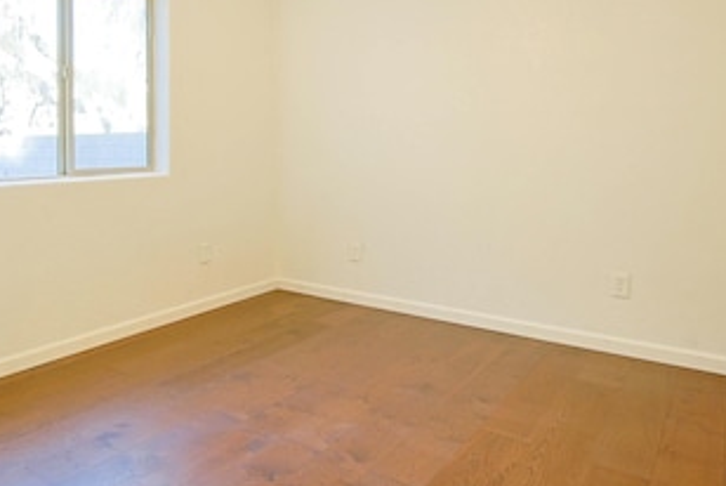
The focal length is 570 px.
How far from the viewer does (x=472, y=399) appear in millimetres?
2730

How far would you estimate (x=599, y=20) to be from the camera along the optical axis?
10.3ft

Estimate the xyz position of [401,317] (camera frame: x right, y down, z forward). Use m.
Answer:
(0.22, 0.47, 3.94)

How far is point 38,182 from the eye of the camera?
285cm

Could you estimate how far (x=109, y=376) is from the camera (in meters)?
2.81

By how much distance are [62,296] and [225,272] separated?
4.18 feet

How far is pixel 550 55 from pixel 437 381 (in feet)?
6.33

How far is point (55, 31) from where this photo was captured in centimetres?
297

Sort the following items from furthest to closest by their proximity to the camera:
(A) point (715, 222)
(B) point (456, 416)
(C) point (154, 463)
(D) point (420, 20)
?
(D) point (420, 20)
(A) point (715, 222)
(B) point (456, 416)
(C) point (154, 463)

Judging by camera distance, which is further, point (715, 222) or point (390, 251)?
point (390, 251)

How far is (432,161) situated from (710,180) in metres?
1.50

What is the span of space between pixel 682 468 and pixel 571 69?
6.68ft

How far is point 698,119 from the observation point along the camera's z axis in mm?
2993

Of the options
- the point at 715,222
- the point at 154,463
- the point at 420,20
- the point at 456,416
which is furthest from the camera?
the point at 420,20

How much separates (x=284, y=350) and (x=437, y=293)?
117 cm

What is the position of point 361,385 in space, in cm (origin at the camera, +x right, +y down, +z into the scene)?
(-3, 67, 283)

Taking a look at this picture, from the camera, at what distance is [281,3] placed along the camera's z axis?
423 cm

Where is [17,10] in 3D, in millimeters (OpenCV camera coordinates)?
(-1906, -1275, 2781)

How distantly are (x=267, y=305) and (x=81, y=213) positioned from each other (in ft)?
4.97

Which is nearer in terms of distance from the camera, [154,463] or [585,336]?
[154,463]

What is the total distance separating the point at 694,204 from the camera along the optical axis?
3070mm

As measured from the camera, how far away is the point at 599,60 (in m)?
3.17

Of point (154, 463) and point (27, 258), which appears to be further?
point (27, 258)
